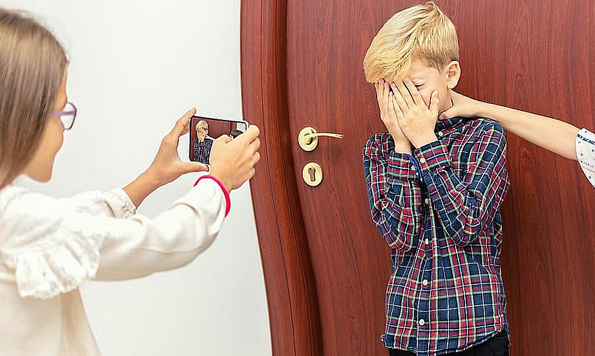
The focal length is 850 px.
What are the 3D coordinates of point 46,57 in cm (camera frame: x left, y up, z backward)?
(32, 15, -111)

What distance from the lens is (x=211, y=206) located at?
1150 mm

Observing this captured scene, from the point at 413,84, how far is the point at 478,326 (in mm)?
438

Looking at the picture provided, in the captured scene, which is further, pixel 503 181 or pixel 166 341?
pixel 166 341

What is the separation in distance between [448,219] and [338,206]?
404 mm

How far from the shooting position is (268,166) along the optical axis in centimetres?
179

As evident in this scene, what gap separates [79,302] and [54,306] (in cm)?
4

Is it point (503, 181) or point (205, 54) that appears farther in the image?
point (205, 54)

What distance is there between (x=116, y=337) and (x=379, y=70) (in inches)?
34.1

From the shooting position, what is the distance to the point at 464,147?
1.47 meters

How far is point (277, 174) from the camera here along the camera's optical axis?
1.78 meters

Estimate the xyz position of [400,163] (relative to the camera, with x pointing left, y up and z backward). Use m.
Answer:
(-0.18, 0.03, -1.47)

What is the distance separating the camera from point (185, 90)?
1860mm

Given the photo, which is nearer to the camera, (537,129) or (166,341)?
(537,129)

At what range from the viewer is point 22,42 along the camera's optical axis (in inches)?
43.4

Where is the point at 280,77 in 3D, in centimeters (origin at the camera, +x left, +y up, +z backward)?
(3, 21, -181)

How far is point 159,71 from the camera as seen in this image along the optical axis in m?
1.86

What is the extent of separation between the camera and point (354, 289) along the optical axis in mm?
1796

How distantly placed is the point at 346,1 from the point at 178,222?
2.67 feet

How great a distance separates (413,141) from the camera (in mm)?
1441

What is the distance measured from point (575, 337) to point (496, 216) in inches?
13.4
